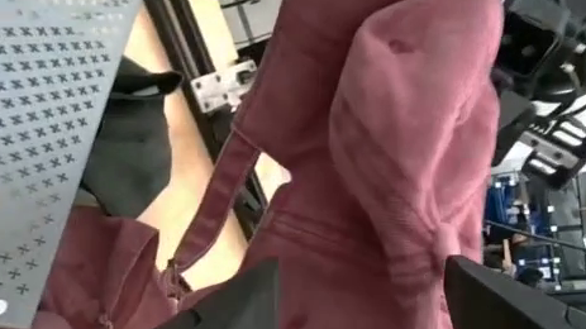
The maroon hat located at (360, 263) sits 23mm from the gripper's fingertips.
